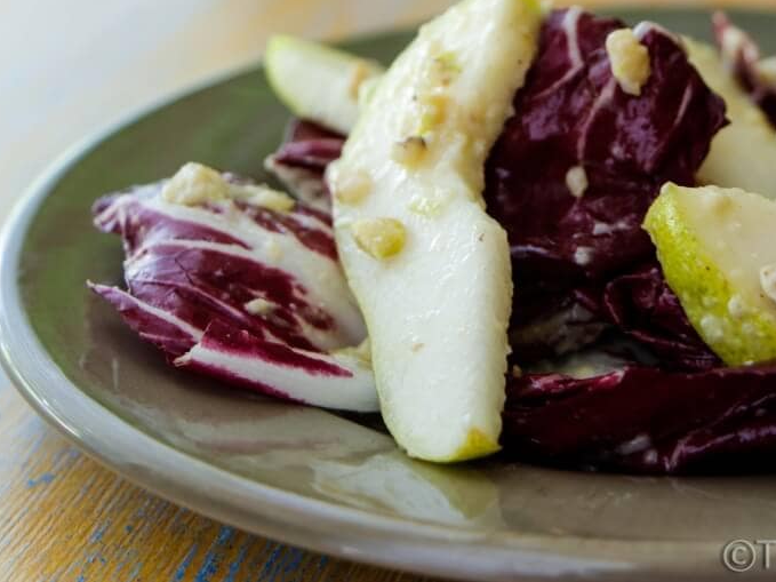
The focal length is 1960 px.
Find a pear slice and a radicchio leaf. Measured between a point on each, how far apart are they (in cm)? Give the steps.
Pear slice: pixel (436, 223), depth ≈ 34.8 cm
Radicchio leaf: pixel (757, 409), depth ≈ 32.0 cm
Difference in the image plane ≈ 6.2 cm
Depth difference = 34.8 − 32.0 = 2.8 cm
Total distance = √(difference in the image plane² + depth difference²) = √(6.2² + 2.8²) = 6.8 cm
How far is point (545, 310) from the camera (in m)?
0.36
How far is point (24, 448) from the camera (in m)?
0.36
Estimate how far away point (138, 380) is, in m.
0.33
